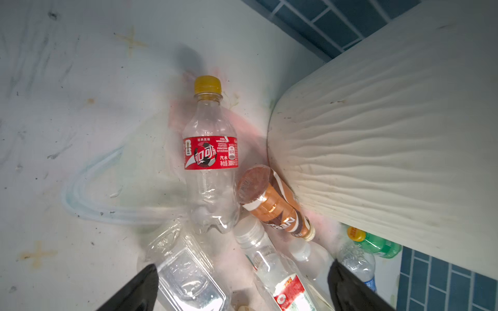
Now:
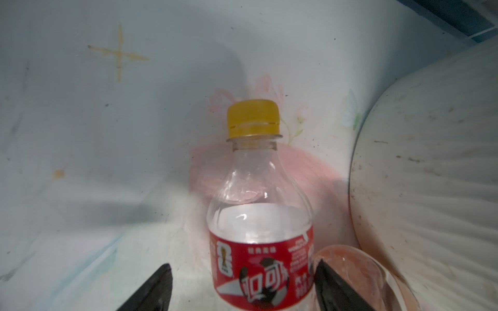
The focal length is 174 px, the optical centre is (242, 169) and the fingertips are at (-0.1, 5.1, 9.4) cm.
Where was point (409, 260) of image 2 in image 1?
[289, 171]
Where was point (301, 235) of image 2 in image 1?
[224, 136]
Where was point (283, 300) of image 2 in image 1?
[213, 164]
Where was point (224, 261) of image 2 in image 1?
[188, 148]
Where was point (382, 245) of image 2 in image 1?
[280, 170]
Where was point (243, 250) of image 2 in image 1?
[195, 140]
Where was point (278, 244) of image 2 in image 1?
[211, 137]
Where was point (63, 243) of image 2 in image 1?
[89, 142]
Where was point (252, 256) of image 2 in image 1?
[199, 142]
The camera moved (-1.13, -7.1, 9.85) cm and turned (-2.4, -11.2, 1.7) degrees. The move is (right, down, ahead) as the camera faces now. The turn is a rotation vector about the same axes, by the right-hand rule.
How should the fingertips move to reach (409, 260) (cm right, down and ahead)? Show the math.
In image 1: (289, 171)
Lens distortion: small
Corrected for the turn = (289, 171) rotated by (2.4, 11.2, -1.7) degrees = (328, 162)
Disparity in y = 162 - 260 = -98 px
Pixels from centre = 162 - 169 = -7 px
Depth = (focal length × move down - pixels from centre × move ahead) / disparity = (174 × (-7.1) - (-7) × 9.85) / (-98) = (-1235.4 - (-68.95)) / (-98) = -1166.45 / (-98) = 11.9 cm
Right of the camera ≈ 11.5 cm
Down from the camera ≈ 5.7 cm
From the fingertips = (right, down, depth) - fingertips = (11.5, 5.7, 11.9) - (-0.1, 5.1, 9.4) = (11.6, 0.6, 2.5) cm
Between the fingers? no
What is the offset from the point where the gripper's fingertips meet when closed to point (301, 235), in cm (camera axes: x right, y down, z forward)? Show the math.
In image 1: (224, 136)
Lens distortion: small, but non-square pixels can throw off triangulation
Depth ≈ 8.4 cm
Right of the camera ≈ 2.9 cm
Down from the camera ≈ 2.9 cm
From the fingertips = (right, down, depth) - fingertips = (2.9, 2.9, 8.4) - (-0.1, 5.1, 9.4) = (3.0, -2.2, -1.0) cm
Between the fingers? no
